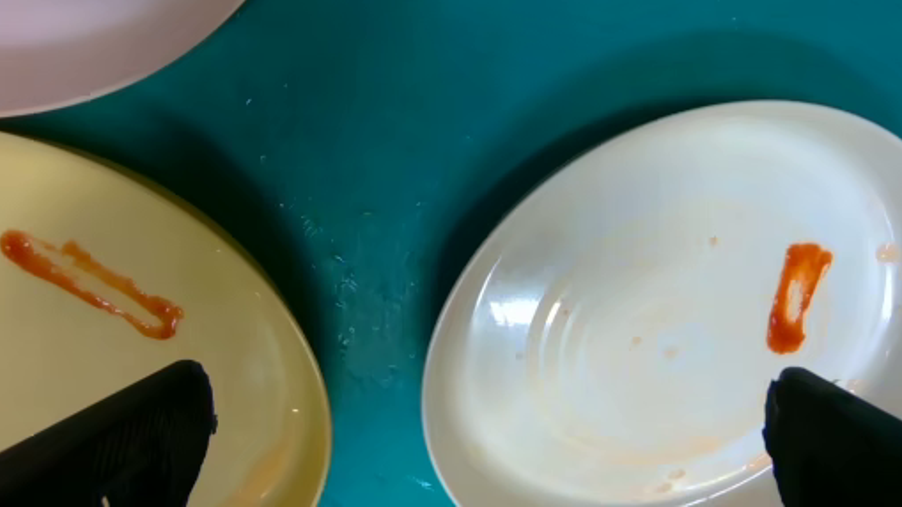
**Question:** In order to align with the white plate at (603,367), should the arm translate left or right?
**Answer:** right

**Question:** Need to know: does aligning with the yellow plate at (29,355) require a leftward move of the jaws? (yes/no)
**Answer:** yes

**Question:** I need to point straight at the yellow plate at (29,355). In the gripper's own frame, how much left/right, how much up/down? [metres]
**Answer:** left 0.137 m, then down 0.047 m

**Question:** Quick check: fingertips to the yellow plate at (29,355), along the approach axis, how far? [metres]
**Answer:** 0.060 m

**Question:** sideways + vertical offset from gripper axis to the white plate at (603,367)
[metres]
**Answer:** right 0.041 m, then down 0.073 m

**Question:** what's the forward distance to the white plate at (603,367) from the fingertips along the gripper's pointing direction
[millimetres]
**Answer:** 84 mm

